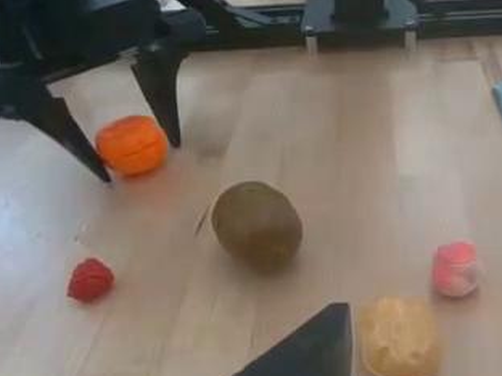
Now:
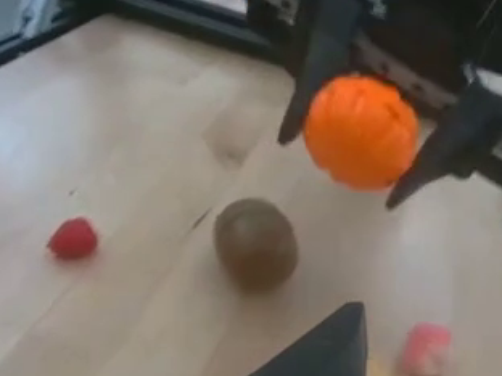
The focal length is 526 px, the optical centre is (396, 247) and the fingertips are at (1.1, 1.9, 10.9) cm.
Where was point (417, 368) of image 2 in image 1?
[450, 290]
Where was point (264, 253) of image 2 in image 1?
[266, 234]
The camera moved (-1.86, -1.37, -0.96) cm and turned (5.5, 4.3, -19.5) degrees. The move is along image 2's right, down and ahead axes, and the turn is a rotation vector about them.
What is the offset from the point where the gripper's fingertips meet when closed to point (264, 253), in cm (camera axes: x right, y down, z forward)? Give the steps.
Match in image 1: (266, 234)
Lens distortion: small
Corrected for the turn = (266, 234) rotated by (-5.5, -4.3, 19.5) degrees = (228, 234)
Shift in x = 228 − 264 = -36 px
Pixels from centre = 228 − 396 = -168 px
Depth = (focal length × move right − pixels from centre × move ahead) / shift = (526 × (-1.86) − (-168) × (-0.96)) / (-36) = (-978.36 − 161.28) / (-36) = -1139.64 / (-36) = 31.7 cm
Right of the camera = (x − centre x) × depth / focal length = (264 − 396) × 31.7 / 526 = -8.0 cm
Down from the camera = (y − centre y) × depth / focal length = (253 − 247) × 31.7 / 526 = 0.4 cm
From the fingertips = (right, down, depth) − fingertips = (-8.0, 0.4, 31.7) − (1.1, 1.9, 10.9) = (-9.1, -1.5, 20.8) cm
Between the fingers? no
